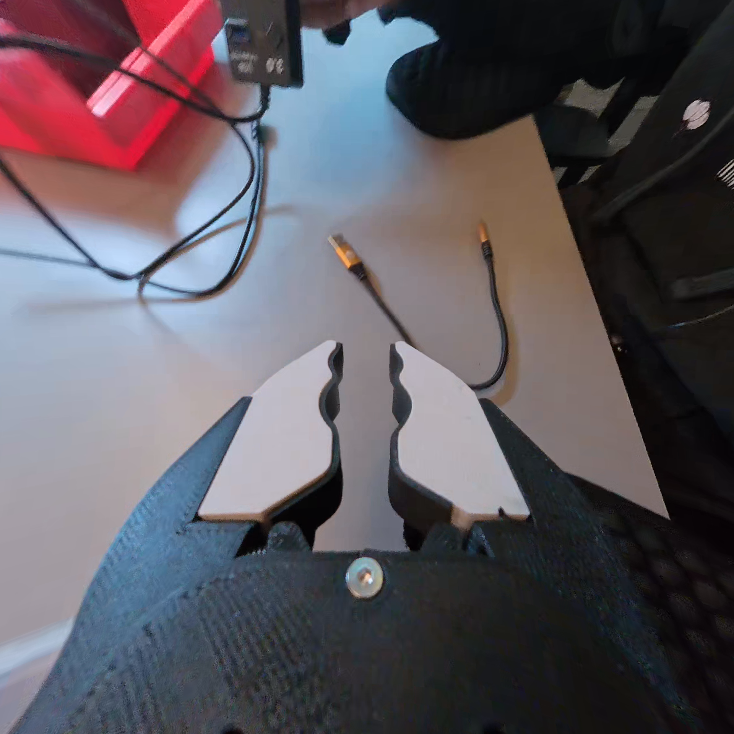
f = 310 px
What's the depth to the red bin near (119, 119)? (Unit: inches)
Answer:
Somewhere near 9.6 inches.
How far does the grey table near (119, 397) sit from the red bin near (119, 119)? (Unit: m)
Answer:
About 0.222 meters, straight-line.
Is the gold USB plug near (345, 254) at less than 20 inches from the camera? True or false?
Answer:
true
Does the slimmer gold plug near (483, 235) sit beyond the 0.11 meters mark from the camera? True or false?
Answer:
true
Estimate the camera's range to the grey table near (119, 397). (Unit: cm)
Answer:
Close to 21.2 centimeters.
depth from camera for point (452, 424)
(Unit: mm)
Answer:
84 millimeters or so.
